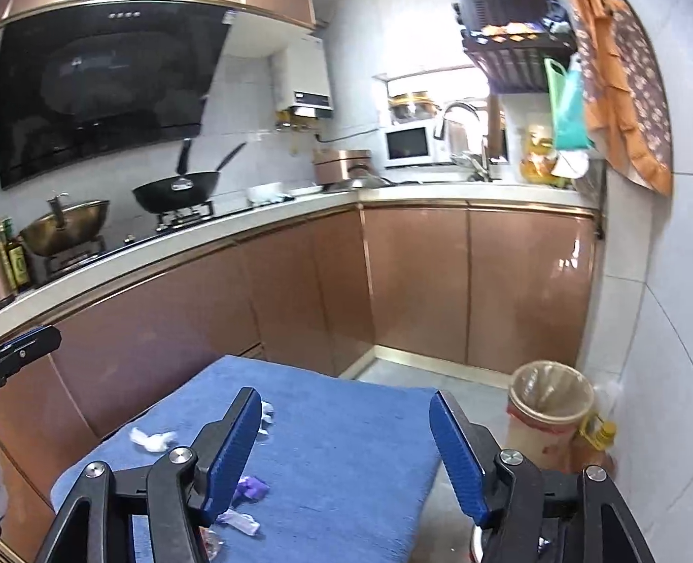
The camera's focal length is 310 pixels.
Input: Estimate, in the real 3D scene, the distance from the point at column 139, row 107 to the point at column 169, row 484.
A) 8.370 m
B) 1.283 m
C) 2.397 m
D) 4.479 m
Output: B
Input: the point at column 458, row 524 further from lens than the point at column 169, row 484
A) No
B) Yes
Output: B
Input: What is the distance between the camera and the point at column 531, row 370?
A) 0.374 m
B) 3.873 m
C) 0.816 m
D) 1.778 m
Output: C
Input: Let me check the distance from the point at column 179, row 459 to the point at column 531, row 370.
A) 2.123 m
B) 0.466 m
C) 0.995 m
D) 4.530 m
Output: C
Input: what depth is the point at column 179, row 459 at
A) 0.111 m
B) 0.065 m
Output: B
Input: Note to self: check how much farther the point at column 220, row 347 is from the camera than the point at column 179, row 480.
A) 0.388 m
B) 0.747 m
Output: B
